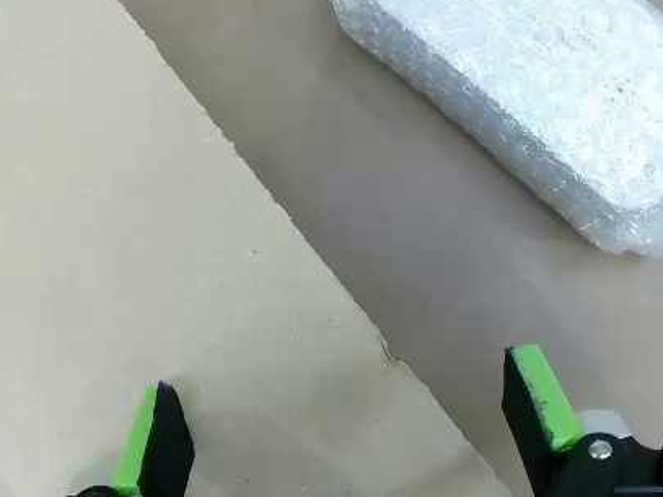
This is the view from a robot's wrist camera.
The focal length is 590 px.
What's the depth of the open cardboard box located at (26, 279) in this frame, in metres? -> The open cardboard box located at (26, 279) sits about 0.150 metres away.
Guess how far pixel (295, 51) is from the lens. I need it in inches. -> Approximately 10.0 inches.
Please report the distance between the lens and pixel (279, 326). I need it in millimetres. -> I'd say 137 millimetres.
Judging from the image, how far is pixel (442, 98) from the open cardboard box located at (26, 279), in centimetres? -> roughly 16.2 centimetres
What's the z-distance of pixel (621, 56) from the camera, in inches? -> Maybe 7.3 inches.
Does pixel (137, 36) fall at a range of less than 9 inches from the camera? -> yes
